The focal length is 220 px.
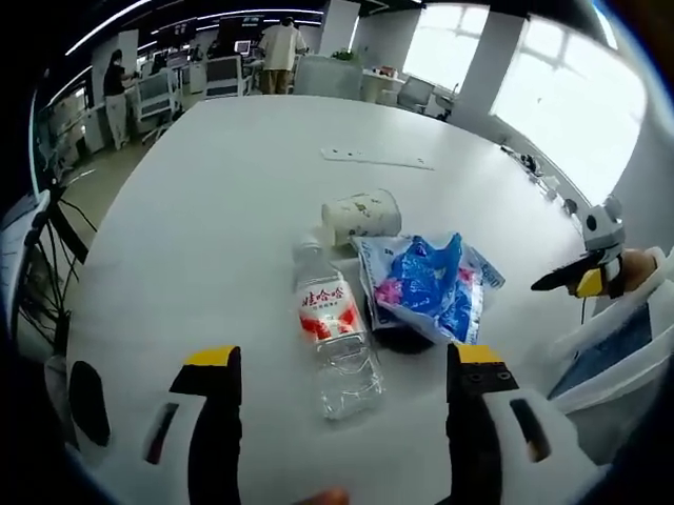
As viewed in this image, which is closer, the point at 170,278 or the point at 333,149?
the point at 170,278

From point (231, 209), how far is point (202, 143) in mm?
276

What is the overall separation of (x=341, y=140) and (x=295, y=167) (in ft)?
0.614

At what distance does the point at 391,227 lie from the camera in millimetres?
256

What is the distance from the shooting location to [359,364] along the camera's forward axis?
0.504 ft

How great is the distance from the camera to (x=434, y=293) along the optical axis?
0.193 metres

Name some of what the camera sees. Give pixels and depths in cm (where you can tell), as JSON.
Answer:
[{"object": "white table", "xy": [232, 200], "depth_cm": 29.9}, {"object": "white sleeve", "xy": [600, 325]}, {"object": "thin flat white strip", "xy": [375, 160], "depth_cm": 46.2}, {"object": "paper cup", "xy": [361, 216], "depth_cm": 24.6}, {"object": "clear water bottle", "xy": [332, 335]}]

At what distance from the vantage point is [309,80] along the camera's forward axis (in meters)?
1.187

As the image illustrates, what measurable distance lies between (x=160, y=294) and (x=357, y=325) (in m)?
0.221

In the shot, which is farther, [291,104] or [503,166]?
[503,166]

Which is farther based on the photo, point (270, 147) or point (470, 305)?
point (270, 147)

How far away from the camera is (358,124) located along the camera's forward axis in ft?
1.997

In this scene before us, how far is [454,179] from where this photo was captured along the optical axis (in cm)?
50.7

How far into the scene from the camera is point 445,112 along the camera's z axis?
2.360 meters

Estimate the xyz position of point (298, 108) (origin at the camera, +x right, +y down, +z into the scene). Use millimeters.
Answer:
(-153, -475, 626)

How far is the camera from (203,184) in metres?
0.310

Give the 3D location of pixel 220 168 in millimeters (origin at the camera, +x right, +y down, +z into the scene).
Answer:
(-227, -150, 344)

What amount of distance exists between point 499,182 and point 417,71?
3.818m
